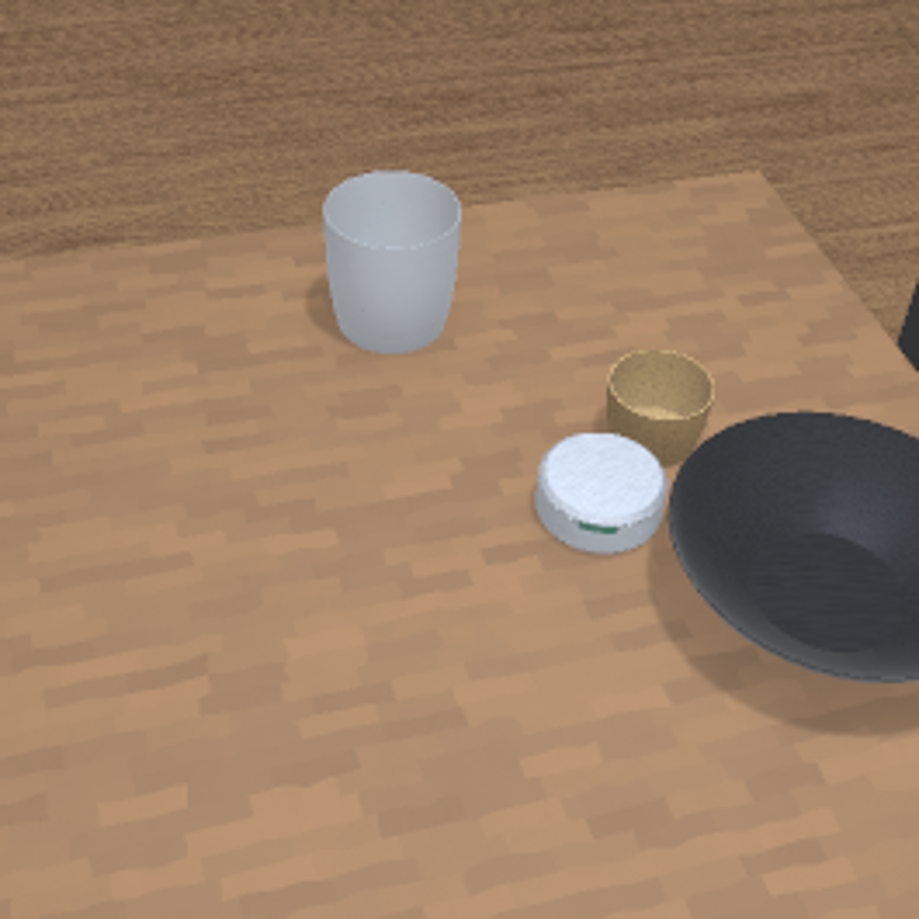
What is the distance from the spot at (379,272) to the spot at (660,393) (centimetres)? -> 22.1
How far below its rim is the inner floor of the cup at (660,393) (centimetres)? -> 4.9
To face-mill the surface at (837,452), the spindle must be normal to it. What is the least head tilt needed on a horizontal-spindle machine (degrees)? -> 45
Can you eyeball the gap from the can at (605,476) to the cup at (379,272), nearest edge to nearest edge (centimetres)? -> 15.5
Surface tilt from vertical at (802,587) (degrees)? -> 90
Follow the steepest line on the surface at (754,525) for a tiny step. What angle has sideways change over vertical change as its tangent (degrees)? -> 56
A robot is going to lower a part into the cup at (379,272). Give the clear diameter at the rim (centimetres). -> 9.8
